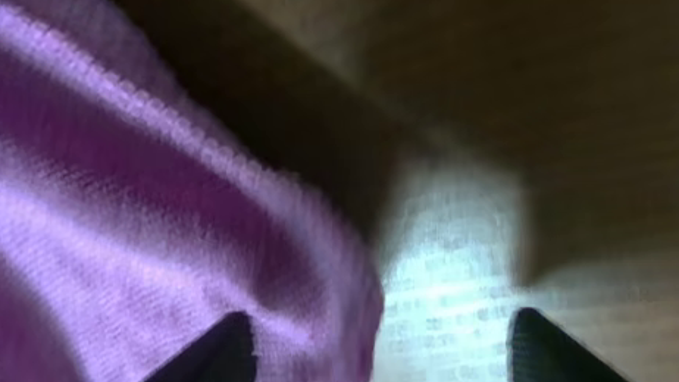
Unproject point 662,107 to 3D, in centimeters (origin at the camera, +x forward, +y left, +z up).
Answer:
(8.0, -5.8, 1.5)

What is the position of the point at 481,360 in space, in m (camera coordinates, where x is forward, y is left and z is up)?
(0.113, -0.034, -0.041)

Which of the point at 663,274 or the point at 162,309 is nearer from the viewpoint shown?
the point at 663,274

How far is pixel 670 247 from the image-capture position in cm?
8.9

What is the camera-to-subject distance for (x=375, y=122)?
0.321 ft

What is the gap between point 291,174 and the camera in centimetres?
10.8

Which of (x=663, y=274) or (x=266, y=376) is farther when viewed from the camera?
(x=266, y=376)

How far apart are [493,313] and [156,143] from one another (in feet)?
0.27

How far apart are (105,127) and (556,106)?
3.61 inches

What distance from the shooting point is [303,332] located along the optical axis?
0.11m

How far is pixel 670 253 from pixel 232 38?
9.9cm

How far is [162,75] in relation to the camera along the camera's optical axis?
0.10 metres

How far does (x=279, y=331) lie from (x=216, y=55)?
61 mm

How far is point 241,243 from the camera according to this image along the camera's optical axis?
10.2 centimetres

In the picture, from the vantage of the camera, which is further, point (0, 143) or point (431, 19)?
point (0, 143)

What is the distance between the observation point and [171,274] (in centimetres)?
11.1

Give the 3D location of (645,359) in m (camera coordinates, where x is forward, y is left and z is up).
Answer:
(0.100, -0.067, -0.037)

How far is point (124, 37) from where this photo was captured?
0.10 m

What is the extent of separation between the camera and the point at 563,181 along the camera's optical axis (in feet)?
0.30

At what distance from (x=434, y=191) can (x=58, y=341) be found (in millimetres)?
113
